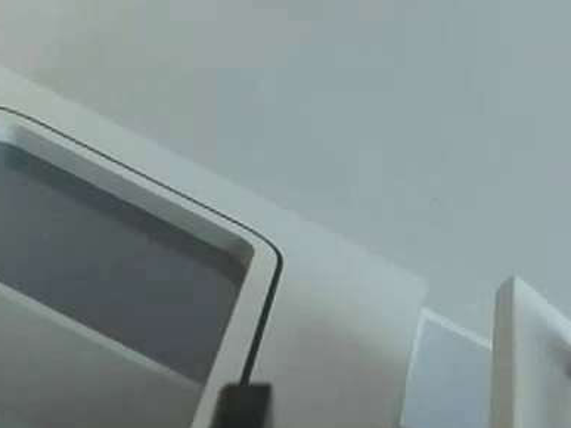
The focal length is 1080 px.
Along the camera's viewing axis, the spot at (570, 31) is 18.7 inches out.
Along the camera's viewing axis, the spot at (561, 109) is 18.9 inches out.
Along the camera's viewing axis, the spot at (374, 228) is 19.9 inches out.
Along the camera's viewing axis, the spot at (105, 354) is 12.4 inches out.
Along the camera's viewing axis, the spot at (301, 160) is 19.9 inches out.
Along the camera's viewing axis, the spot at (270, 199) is 20.1 inches out.
